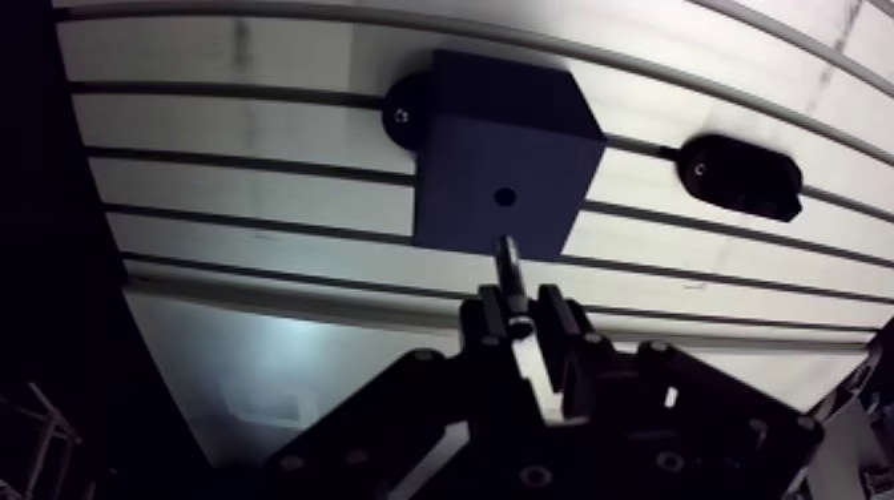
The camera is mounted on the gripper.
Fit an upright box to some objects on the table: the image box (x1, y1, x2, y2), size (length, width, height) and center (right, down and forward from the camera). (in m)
- black plastic part: [676, 134, 802, 222]; [0.101, 0.037, 0.040]; [0.193, -0.046, 0.278] m

